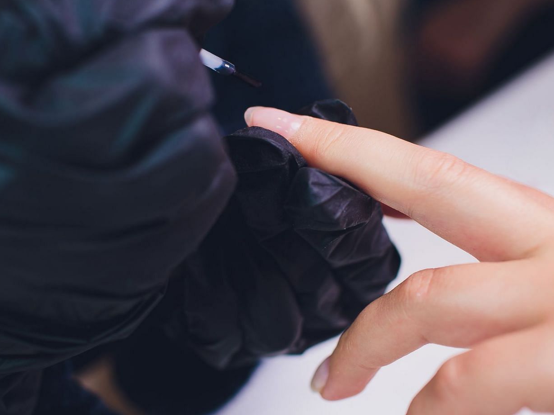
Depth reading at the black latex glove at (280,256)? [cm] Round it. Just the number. 20
